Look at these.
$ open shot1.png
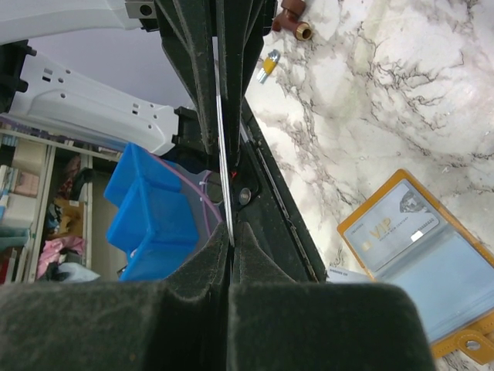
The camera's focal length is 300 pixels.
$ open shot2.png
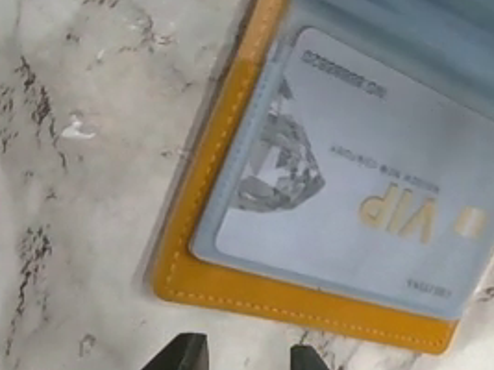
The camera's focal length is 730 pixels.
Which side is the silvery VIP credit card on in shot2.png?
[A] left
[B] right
[B] right
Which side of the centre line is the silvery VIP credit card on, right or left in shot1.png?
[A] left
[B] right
[B] right
